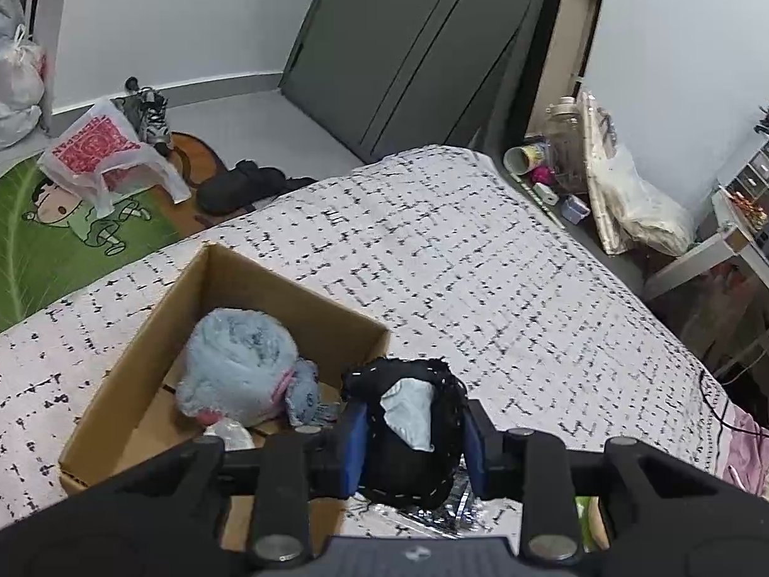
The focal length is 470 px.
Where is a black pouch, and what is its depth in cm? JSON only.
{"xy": [397, 477], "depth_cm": 12.6}
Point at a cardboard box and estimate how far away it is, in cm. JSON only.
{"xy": [131, 419], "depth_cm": 26.9}
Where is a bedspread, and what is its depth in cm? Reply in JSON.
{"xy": [422, 240], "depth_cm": 57.6}
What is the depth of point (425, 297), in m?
0.515
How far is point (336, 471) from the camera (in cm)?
9.5
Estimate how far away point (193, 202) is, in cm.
101.9
